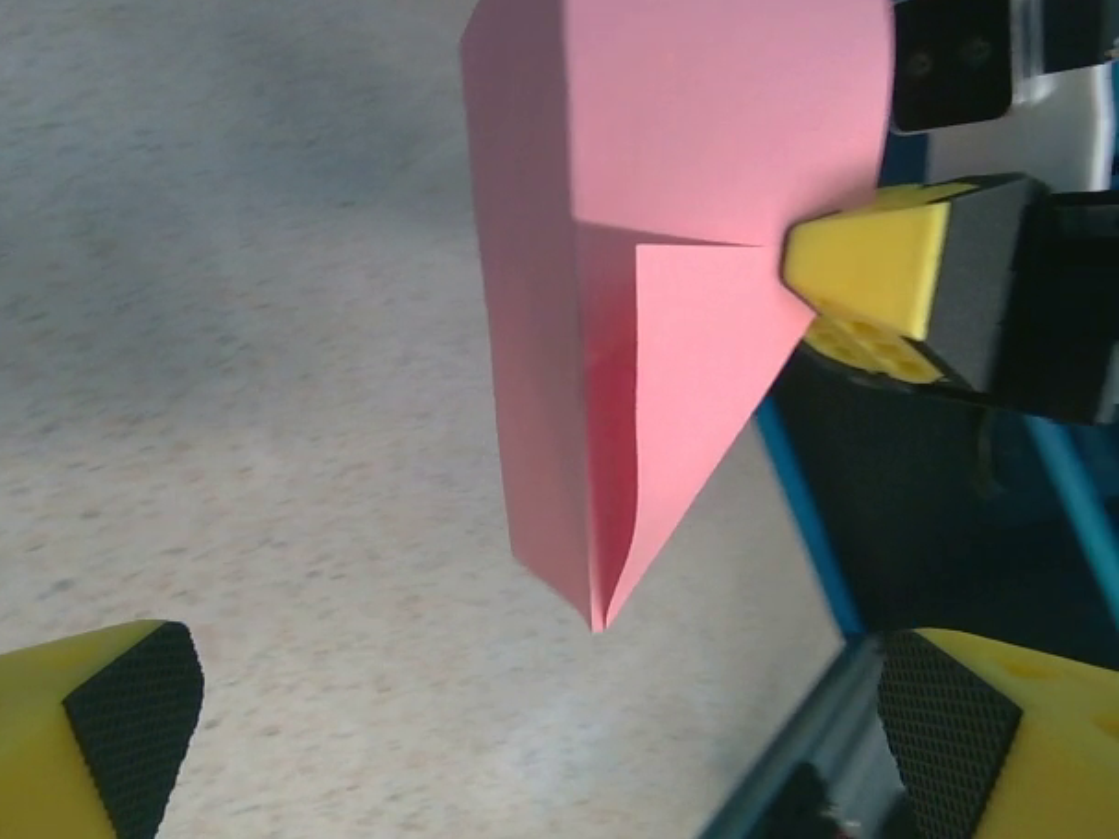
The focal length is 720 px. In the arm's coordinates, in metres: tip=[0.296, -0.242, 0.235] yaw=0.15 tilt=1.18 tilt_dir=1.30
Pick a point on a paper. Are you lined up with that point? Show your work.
Paper: pixel (673, 106)
Going straight down, the gripper lands at: (50, 742)
Offset right in the image ≈ 0.034 m
Offset up in the image ≈ 0.131 m
Image right, in the arm's axes = (cos(yaw), sin(yaw)) = (cos(0.15), sin(0.15)) = (0.989, 0.149)
Image up, in the arm's axes = (-sin(yaw), cos(yaw)) = (-0.149, 0.989)
Move = offset right * image right + offset up * image up = 0.034 * (0.989, 0.149) + 0.131 * (-0.149, 0.989) = (0.014, 0.135) m
New position = tip + move = (0.296, -0.242) + (0.014, 0.135) = (0.310, -0.107) m
Length of the move = sqrt(0.014^2 + 0.135^2) = 0.136 m
Lined up (within 0.02 m)? 0.136 >= 0.02, so no
